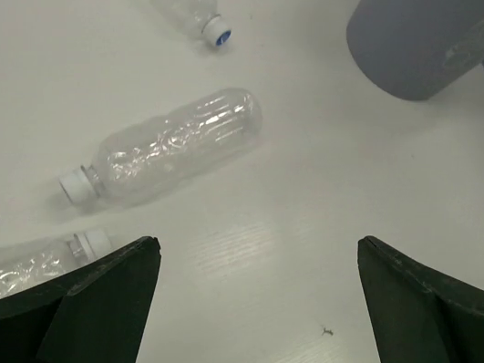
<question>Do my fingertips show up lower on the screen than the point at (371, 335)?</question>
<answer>no</answer>
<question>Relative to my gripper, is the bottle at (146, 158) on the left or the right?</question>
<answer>left</answer>
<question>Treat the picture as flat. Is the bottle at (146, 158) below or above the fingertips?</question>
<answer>above</answer>
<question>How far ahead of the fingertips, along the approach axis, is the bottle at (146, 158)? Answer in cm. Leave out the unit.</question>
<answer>15.7</answer>
